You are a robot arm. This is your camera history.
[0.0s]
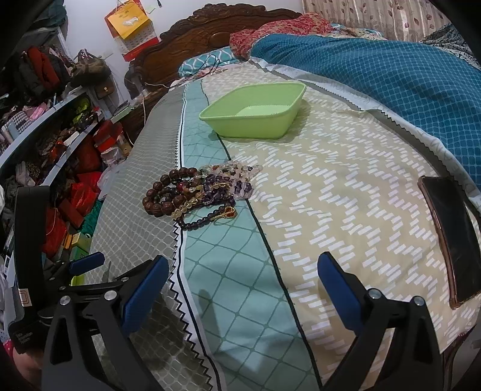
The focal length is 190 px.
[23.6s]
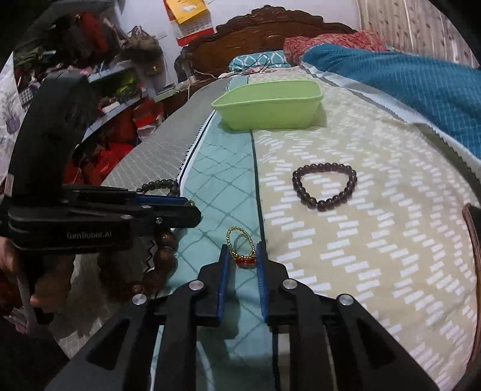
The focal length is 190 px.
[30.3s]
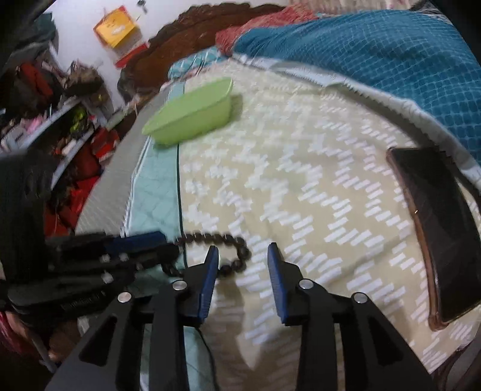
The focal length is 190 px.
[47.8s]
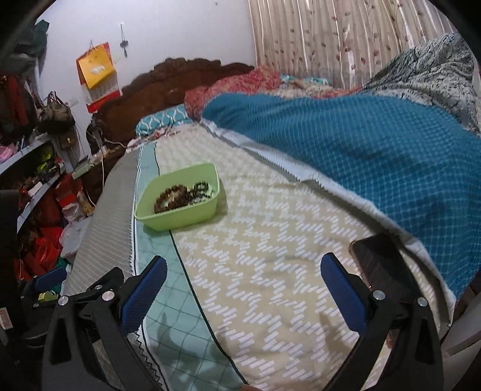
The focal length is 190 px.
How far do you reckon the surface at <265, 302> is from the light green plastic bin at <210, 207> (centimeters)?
18.2 centimetres
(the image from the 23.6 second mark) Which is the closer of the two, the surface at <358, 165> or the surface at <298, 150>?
The nearer one is the surface at <358, 165>.
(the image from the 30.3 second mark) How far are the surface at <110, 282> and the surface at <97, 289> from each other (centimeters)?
Close to 1.1 centimetres.
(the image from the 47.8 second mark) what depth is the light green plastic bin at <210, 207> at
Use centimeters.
Roughly 31.2 centimetres.
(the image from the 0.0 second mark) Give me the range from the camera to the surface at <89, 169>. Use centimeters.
Maybe 111.1 centimetres.
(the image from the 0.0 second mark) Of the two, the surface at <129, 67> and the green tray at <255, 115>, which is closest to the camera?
The nearer one is the green tray at <255, 115>.
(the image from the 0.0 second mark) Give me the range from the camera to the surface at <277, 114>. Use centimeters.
It's about 23.0 centimetres away.
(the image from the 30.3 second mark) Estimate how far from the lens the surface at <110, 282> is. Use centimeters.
About 7.8 centimetres from the camera.
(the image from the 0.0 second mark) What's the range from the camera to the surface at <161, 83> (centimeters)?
Around 120.5 centimetres.
